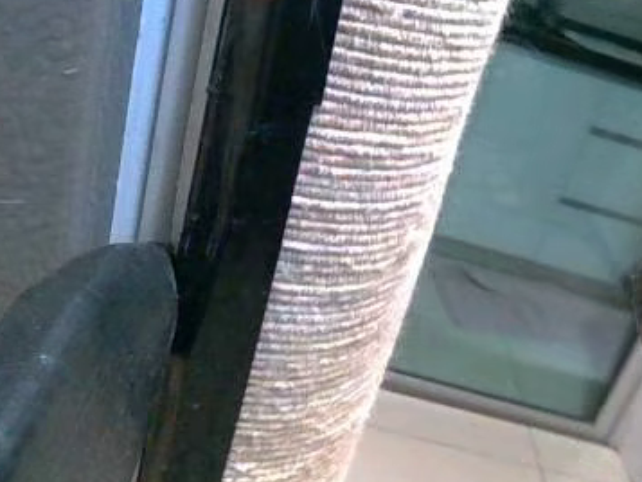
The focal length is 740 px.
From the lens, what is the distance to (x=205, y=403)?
0.10 meters

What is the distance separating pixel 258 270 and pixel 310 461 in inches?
1.47

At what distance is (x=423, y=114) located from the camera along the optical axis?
89 mm

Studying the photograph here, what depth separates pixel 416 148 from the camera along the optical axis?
0.300ft

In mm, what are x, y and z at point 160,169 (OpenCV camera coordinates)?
(-21, -9, 95)

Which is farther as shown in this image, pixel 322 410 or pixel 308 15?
pixel 322 410

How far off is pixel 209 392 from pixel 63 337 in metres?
0.03

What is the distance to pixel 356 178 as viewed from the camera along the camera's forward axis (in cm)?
9.1

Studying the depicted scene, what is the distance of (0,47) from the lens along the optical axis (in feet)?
0.29

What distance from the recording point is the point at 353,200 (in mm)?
92

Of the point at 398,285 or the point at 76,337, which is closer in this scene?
the point at 76,337

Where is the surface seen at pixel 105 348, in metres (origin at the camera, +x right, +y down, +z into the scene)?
(-0.022, 0.011, 0.077)

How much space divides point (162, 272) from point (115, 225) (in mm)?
15

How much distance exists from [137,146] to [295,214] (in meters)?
0.02

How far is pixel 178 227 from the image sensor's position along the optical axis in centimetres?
9.4

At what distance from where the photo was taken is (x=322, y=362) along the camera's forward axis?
0.345 ft

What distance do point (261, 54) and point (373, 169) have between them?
0.02 metres

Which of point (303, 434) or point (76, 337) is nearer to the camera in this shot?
point (76, 337)

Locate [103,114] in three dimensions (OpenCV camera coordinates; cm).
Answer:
(-2.7, -1.6, 9.1)

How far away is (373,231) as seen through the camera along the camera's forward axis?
0.10 meters
